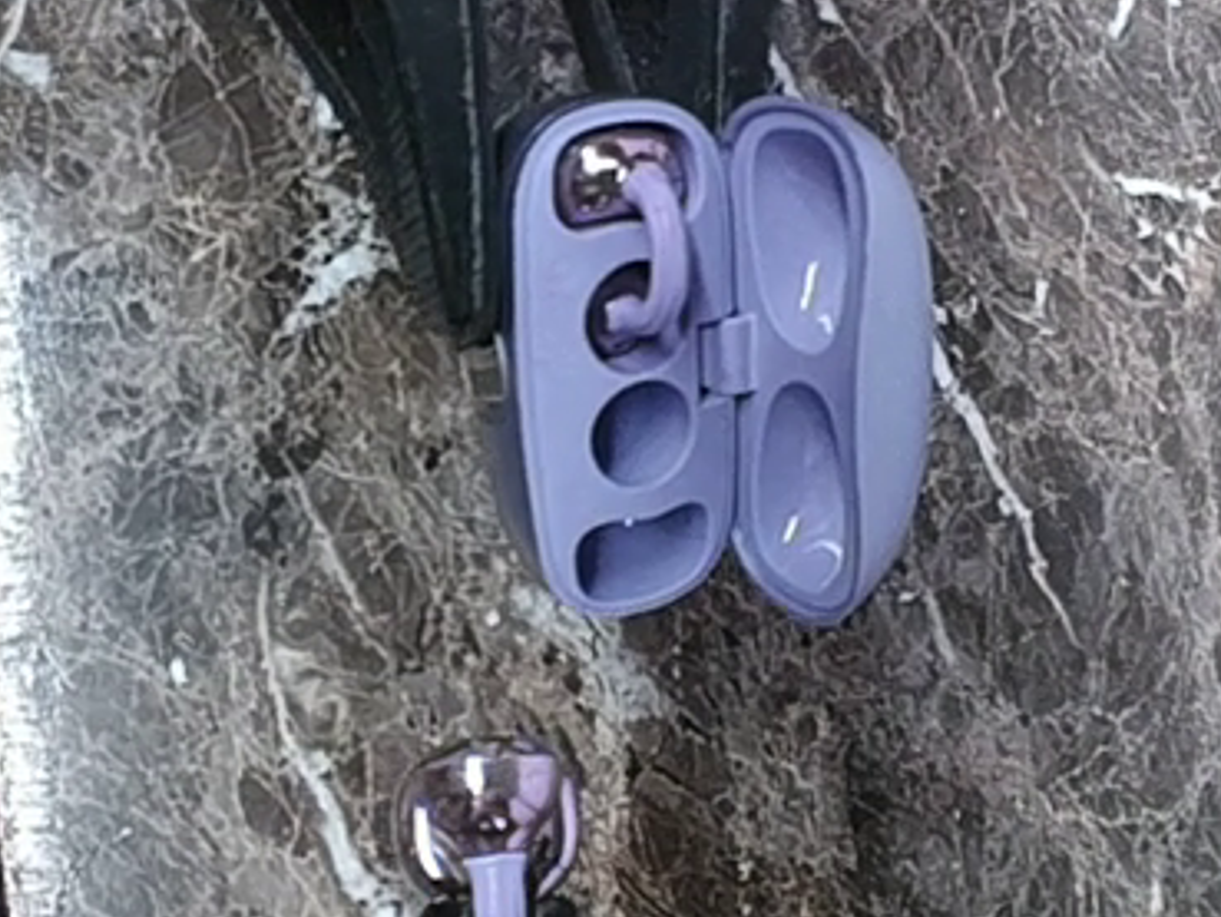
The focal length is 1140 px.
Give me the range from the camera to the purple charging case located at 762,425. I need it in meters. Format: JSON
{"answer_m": 0.135}

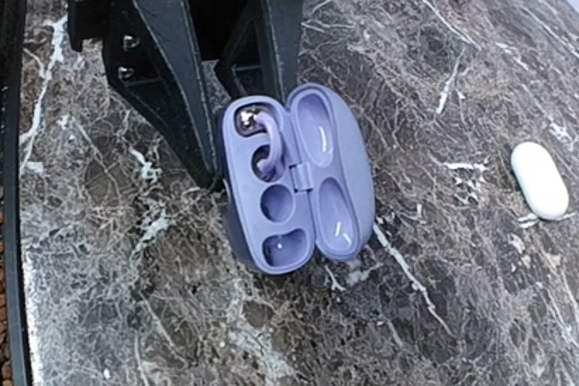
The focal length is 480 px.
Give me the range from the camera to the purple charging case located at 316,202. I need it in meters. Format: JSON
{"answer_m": 0.170}

